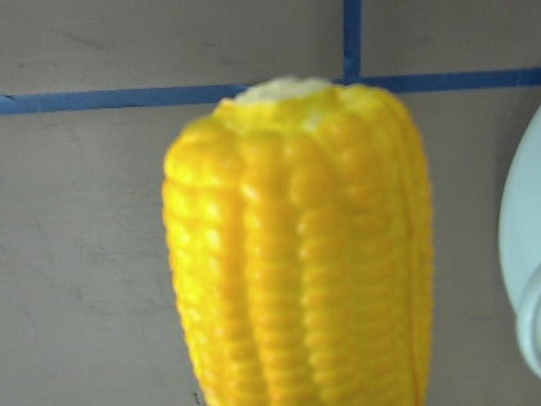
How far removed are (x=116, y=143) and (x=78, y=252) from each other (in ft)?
0.230

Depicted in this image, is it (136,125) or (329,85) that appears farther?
(136,125)

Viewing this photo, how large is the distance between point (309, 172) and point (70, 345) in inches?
12.36

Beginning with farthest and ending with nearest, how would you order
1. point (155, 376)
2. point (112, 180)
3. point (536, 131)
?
point (155, 376) > point (112, 180) > point (536, 131)

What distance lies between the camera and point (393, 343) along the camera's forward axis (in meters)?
0.108

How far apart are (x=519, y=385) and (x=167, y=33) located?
32.0cm

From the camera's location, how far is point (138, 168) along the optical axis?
0.339 metres

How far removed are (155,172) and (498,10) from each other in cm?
21.2

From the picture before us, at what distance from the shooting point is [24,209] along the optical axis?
0.340 metres

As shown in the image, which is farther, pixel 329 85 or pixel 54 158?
pixel 54 158

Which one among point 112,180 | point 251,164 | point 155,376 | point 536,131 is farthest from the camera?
point 155,376

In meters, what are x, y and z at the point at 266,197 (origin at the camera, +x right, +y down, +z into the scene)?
(-0.001, -0.001, 0.092)

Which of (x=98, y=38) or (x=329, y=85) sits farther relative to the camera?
(x=98, y=38)

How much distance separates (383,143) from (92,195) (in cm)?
27.1

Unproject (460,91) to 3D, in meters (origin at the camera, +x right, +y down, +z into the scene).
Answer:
(0.109, -0.064, 0.342)

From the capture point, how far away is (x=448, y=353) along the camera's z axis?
1.259 ft

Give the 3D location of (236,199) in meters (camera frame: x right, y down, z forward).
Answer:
(-0.005, -0.001, 0.093)

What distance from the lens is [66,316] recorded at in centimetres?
35.8

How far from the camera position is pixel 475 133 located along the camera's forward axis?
1.145 feet

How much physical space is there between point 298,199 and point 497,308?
1.070 feet

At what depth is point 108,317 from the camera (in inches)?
14.17

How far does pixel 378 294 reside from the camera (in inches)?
4.03

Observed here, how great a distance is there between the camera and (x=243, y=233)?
0.309 feet
